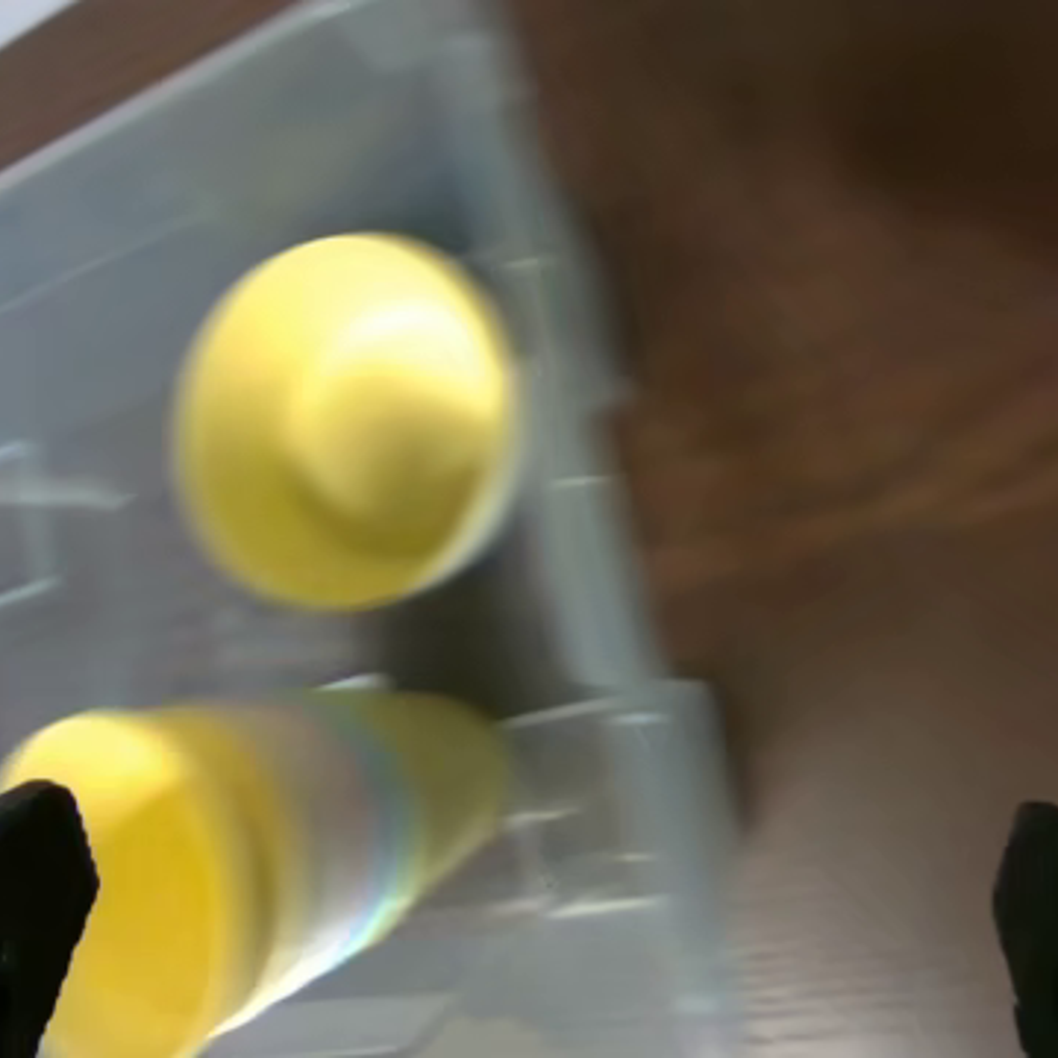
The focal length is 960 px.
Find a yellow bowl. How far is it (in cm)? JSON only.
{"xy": [345, 407], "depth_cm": 34.6}
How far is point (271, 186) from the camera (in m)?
0.28
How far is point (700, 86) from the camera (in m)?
0.34
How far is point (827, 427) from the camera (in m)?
0.31
